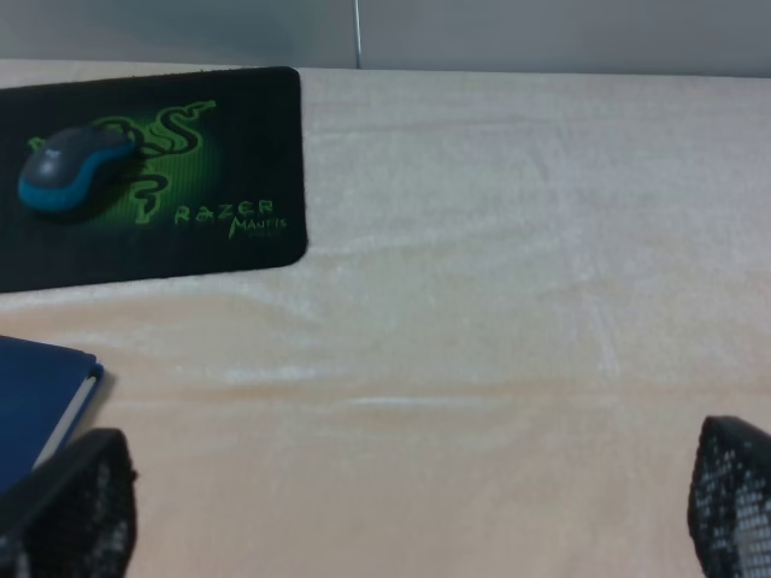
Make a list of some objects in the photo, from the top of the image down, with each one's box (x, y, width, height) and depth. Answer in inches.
- black mouse pad: [0, 69, 307, 222], 21.0 in
- blue computer mouse: [18, 126, 117, 88], 19.5 in
- blue notebook: [0, 336, 104, 157], 16.3 in

